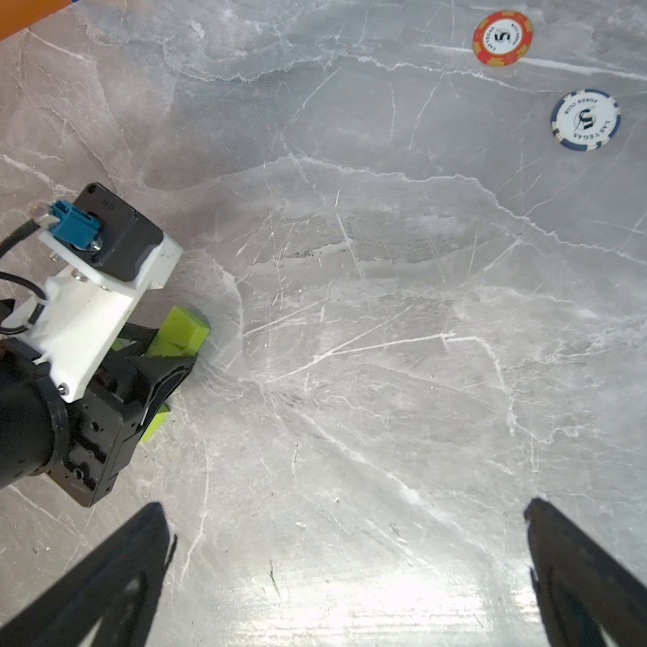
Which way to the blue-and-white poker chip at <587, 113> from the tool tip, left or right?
right
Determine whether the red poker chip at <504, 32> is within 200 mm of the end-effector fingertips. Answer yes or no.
no
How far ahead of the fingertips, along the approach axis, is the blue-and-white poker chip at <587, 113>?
about 211 mm
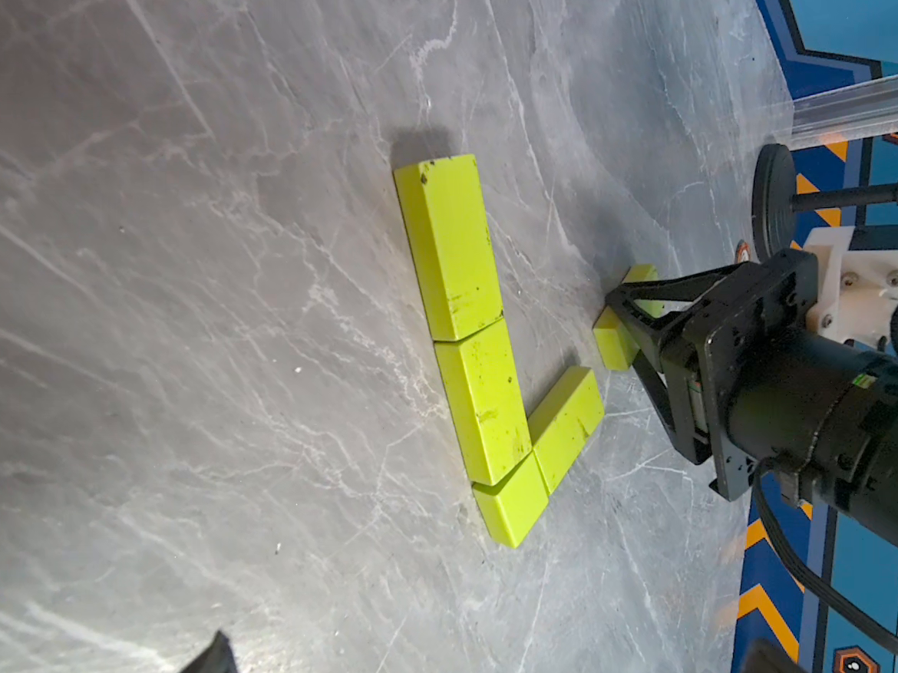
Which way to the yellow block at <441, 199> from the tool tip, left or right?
left
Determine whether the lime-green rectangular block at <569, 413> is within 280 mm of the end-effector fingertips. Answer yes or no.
yes
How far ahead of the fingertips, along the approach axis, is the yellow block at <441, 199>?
about 128 mm
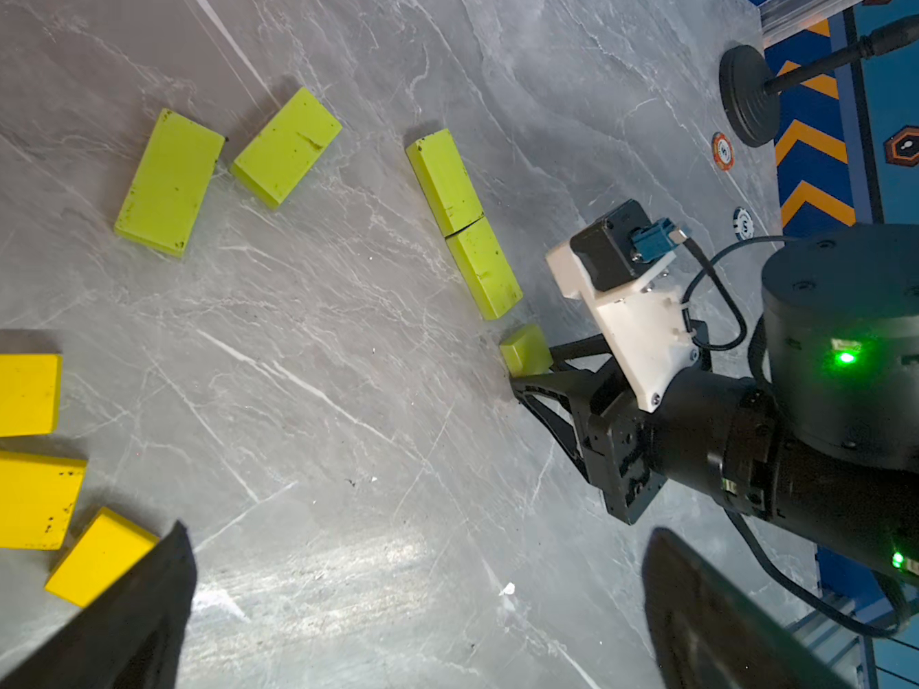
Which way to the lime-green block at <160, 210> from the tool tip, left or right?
left
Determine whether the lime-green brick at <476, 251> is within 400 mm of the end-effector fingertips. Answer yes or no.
yes
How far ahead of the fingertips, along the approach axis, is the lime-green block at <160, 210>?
about 145 mm
